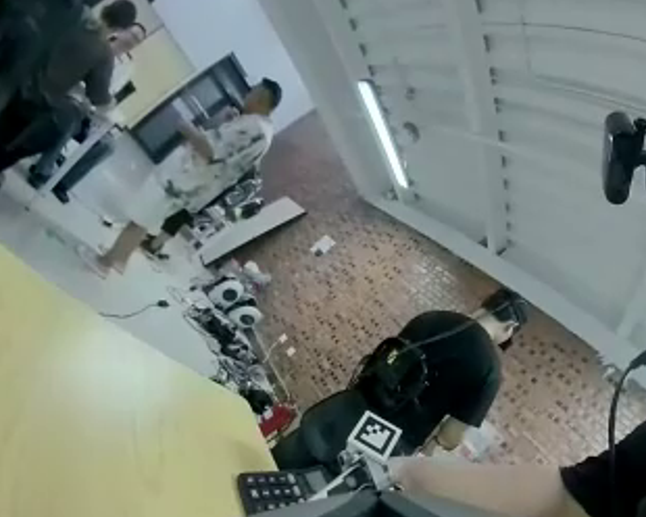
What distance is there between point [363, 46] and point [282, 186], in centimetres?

About 352.9 cm.

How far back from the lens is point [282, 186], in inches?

About 248.0 in.

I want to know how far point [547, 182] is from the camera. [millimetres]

About 2110 mm.

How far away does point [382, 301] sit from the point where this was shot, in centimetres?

About 326.8 cm.

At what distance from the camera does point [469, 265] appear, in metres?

About 3.063 m.

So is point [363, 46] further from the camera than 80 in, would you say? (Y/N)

Y.

